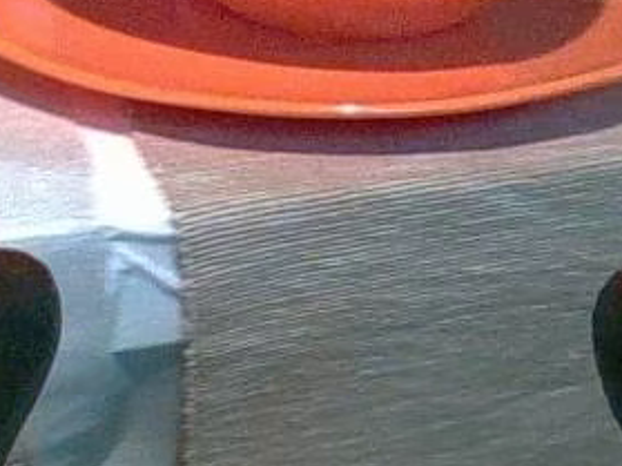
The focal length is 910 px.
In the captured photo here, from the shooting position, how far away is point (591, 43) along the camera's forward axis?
0.850 feet

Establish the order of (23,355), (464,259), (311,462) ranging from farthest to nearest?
(311,462) → (464,259) → (23,355)

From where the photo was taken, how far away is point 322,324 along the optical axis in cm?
21.4

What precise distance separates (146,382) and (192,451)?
0.031 metres

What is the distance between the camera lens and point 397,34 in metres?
0.258

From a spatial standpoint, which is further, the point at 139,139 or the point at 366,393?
the point at 366,393

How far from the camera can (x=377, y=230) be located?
20.3cm

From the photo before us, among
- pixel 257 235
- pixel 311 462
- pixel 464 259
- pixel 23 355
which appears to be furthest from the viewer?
pixel 311 462

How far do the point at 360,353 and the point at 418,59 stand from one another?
84mm

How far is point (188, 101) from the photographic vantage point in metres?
0.198

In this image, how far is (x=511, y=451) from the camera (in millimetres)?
281

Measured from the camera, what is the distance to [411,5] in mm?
242

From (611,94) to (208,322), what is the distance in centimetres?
13.0

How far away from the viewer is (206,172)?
0.651ft

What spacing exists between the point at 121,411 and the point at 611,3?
0.642 feet

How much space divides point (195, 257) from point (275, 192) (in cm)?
2.3

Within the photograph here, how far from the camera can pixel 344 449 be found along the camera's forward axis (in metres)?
0.249

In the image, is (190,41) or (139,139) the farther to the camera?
(190,41)

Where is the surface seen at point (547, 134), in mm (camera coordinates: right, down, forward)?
(58, -24, 227)

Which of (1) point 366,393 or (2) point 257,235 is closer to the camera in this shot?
(2) point 257,235

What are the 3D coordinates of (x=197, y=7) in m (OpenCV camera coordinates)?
(-0.035, -0.069, 0.275)

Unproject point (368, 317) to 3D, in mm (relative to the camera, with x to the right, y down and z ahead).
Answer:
(14, 21, 218)
